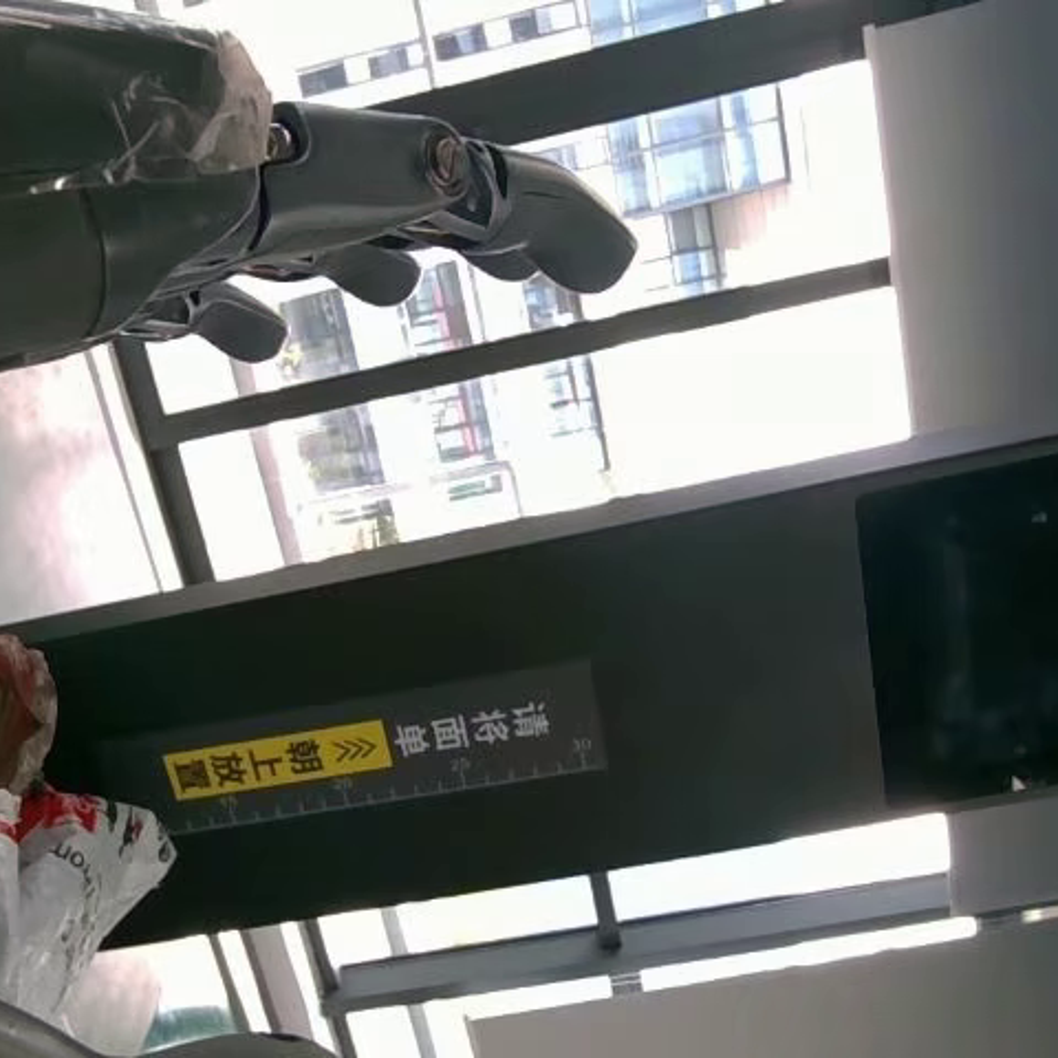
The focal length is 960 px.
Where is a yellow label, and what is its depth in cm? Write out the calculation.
Pixel: (336, 750)
Edges: (170, 778), (388, 743)
Apparent span = √((388 - 170)² + (778 - 743)²) = 221 px
Actual span ≈ 8.0 cm
Depth = focal length × actual span / apparent span = 960 × 8.0 / 221 = 34.8 cm
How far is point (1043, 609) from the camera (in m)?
0.297
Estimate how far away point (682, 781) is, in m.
0.325
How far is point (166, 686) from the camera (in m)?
0.333
